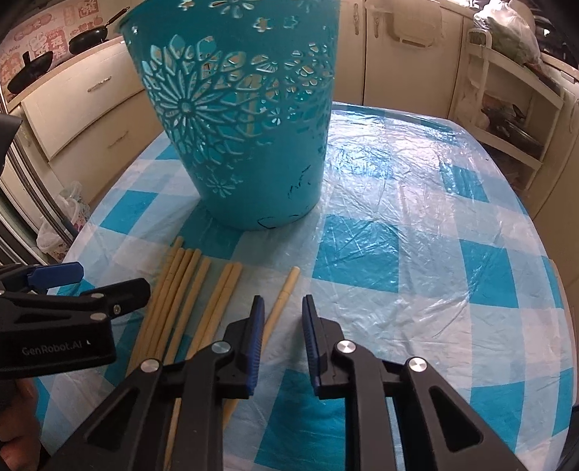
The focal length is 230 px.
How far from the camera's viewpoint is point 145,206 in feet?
0.638

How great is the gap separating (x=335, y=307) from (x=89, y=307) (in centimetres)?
12.7

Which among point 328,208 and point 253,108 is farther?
point 328,208

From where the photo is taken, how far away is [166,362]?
104 mm

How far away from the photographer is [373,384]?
0.182 ft

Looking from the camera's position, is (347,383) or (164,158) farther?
(164,158)

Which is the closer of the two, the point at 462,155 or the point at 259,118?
the point at 259,118

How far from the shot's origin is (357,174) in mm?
199

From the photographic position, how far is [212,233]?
16.6cm

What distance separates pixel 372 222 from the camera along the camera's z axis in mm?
164

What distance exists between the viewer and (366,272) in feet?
0.453

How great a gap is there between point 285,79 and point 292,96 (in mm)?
11

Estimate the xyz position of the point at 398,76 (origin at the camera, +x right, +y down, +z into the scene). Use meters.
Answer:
(0.415, -0.609, 0.663)

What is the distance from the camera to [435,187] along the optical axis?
0.185m

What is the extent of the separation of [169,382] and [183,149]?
0.375 feet

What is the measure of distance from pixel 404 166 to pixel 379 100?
784 millimetres

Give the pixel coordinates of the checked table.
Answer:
(417, 235)

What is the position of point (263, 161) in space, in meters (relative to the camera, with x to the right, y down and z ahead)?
(-0.014, -0.039, 0.118)

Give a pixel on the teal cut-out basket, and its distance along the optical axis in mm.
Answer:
[238, 118], 94 mm
